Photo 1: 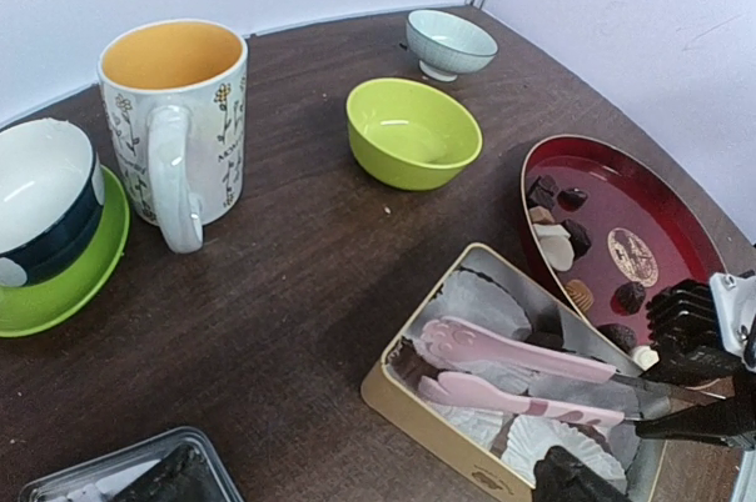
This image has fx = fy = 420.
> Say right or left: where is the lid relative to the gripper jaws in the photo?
Left
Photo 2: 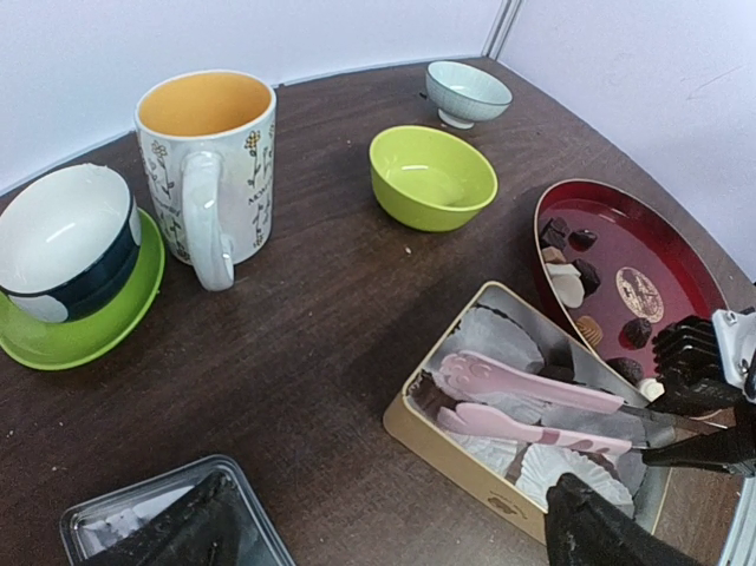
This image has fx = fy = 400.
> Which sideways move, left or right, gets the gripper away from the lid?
Right
